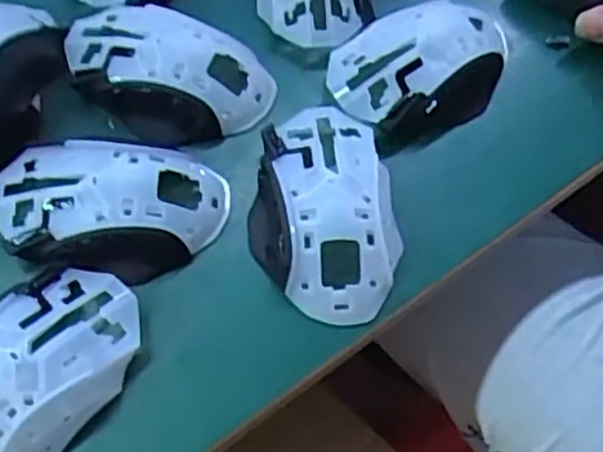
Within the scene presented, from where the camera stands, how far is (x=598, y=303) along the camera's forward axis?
0.466 metres

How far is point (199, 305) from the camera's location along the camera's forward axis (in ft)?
1.225

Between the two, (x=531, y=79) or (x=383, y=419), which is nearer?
(x=531, y=79)

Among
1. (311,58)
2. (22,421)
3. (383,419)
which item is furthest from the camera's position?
(383,419)

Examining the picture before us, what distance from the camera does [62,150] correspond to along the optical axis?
379 millimetres

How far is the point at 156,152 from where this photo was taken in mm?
377

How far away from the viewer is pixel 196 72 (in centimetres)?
39.8

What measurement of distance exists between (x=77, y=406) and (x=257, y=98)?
190mm

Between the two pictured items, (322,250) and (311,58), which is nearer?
(322,250)

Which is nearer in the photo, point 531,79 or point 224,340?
point 224,340

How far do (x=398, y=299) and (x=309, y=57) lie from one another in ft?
0.524

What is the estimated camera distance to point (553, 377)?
0.449 m

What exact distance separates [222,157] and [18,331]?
144 millimetres

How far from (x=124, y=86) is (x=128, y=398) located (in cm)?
16.6

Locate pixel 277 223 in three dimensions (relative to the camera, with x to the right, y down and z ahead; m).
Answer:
(-0.012, -0.001, 0.368)

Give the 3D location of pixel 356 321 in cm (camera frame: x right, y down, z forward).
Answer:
(2.7, 4.8, 36.7)

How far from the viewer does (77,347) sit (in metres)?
0.333

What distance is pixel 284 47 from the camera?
0.444 meters

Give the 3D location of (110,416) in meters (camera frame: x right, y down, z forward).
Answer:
(-0.091, 0.091, 0.349)

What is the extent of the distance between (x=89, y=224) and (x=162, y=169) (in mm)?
48

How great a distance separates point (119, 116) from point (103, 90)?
0.017m

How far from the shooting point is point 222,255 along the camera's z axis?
0.382 meters

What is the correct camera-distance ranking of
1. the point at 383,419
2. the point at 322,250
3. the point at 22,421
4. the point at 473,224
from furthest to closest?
the point at 383,419
the point at 473,224
the point at 322,250
the point at 22,421
